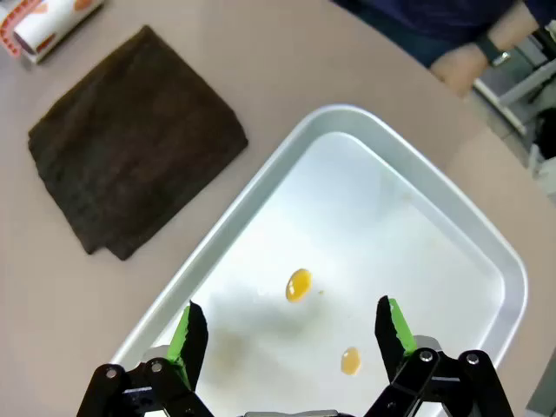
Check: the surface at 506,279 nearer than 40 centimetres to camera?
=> Yes.
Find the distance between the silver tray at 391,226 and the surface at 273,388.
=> 17.1 centimetres.
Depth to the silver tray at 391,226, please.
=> 26.8 centimetres.
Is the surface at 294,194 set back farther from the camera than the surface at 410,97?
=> No.
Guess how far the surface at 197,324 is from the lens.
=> 12.6 centimetres.
